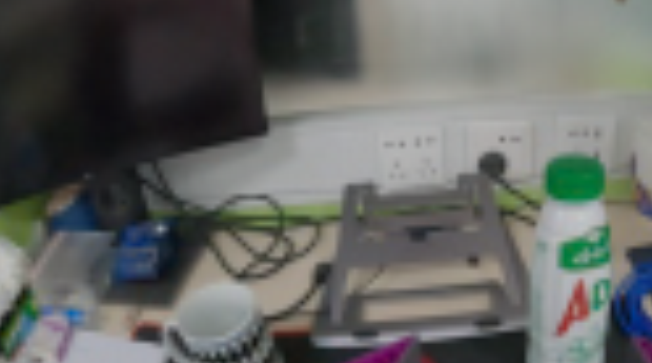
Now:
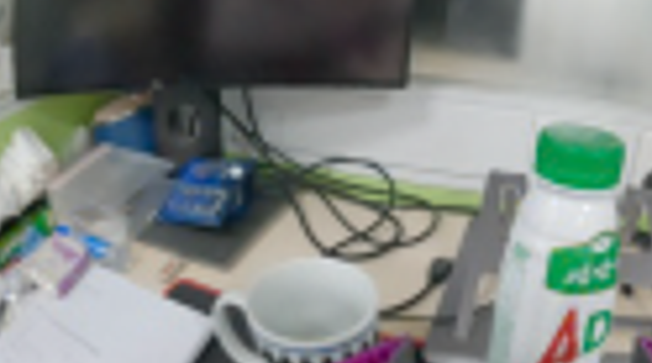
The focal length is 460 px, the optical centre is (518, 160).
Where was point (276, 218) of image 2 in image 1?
[198, 258]
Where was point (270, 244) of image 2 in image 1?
[198, 280]
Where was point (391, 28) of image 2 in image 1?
[246, 88]
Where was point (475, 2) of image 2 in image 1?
[311, 47]
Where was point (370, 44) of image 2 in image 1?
[233, 106]
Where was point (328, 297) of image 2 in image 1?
[231, 309]
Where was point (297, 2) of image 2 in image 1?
[172, 86]
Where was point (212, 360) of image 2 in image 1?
out of view
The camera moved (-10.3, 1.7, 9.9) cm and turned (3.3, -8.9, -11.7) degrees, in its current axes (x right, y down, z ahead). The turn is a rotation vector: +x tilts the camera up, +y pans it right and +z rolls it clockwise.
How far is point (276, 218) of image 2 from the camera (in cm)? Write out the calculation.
In image 1: (198, 258)
Lens distortion: too large to triangulate
Depth by eye: about 47.0 cm
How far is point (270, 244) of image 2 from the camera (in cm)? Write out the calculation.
In image 1: (198, 280)
Lens distortion: too large to triangulate
Depth by eye: about 42.3 cm
